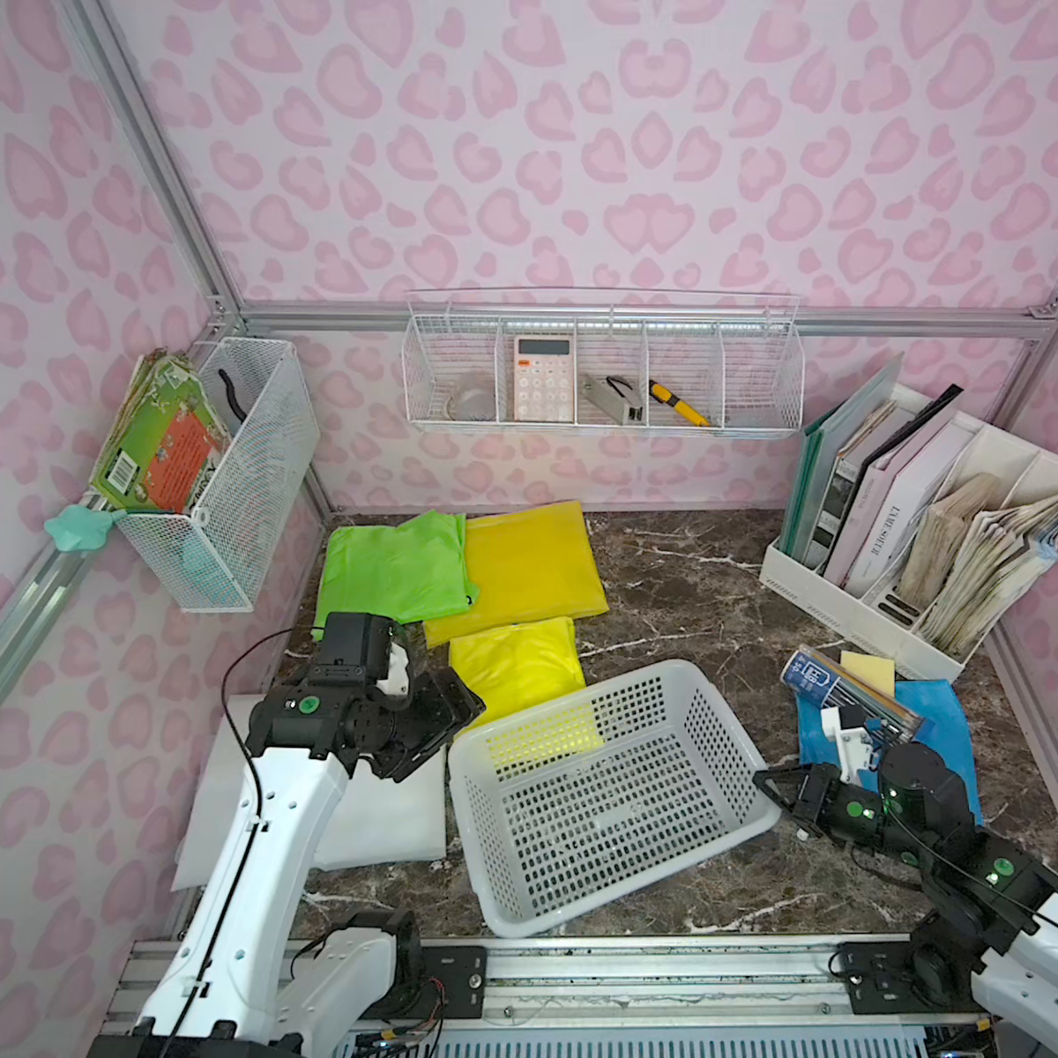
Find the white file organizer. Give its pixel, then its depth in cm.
(900, 502), 90.7 cm
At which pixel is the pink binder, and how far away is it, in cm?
(900, 489), 90.3 cm
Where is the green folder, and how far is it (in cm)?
(824, 435), 88.2 cm
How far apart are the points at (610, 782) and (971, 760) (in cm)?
49.1
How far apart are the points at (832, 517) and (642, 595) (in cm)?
32.7
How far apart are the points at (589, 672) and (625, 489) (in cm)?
38.9
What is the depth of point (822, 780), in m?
0.685
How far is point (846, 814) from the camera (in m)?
0.674
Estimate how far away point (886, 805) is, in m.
0.622
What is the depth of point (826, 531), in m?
1.036
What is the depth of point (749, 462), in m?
1.198
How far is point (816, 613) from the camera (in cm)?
106.3
